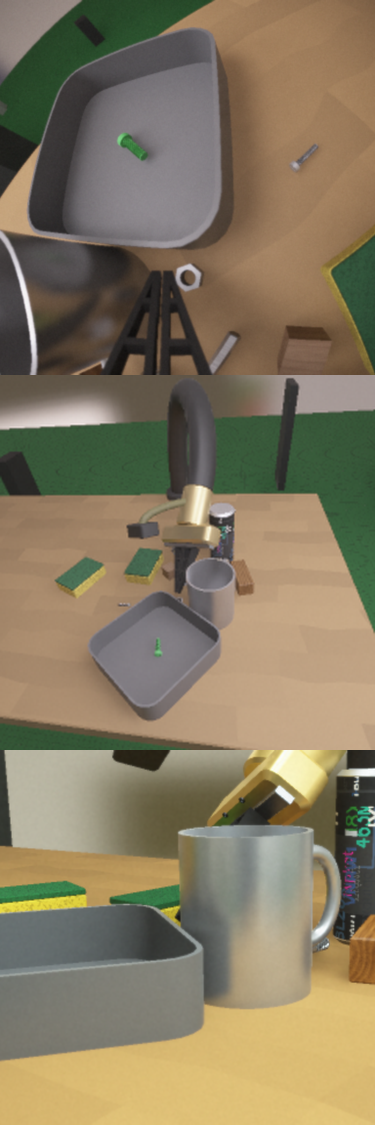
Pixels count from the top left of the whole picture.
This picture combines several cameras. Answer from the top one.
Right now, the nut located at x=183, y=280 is 1.3 inches from the gripper tips.
